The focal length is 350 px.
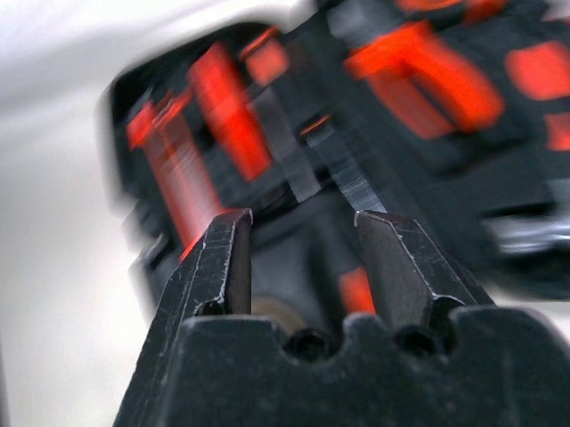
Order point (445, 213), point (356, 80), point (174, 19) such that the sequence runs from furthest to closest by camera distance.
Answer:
point (174, 19) > point (356, 80) > point (445, 213)

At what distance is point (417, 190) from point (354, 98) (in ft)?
0.221

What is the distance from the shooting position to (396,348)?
57 mm

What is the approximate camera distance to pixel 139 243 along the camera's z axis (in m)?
0.206

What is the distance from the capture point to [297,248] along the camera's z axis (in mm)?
183

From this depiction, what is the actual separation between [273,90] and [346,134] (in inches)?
2.30

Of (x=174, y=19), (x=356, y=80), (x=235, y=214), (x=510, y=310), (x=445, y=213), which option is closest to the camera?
(x=510, y=310)

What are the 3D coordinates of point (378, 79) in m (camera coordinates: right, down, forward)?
(0.057, -0.078, 0.210)

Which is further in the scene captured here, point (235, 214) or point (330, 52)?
point (330, 52)

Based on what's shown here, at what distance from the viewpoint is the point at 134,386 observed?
6.1 centimetres

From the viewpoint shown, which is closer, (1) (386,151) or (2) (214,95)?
(1) (386,151)

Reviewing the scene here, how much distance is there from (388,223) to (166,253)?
5.47 inches

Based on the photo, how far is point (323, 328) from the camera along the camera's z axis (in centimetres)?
16.3

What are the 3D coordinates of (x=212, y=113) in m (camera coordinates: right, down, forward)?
(-0.044, -0.062, 0.224)

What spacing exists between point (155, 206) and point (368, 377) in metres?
0.176

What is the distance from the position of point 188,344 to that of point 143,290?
0.151 metres

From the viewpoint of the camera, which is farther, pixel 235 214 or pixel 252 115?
pixel 252 115

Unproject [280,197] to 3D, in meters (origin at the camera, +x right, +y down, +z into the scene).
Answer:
(0.000, -0.007, 0.195)

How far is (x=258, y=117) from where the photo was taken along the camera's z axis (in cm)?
21.7

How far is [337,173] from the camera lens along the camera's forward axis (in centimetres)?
19.3

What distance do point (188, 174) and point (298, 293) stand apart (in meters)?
0.095

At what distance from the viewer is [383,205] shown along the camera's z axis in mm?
181

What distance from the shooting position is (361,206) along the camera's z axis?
7.25 inches
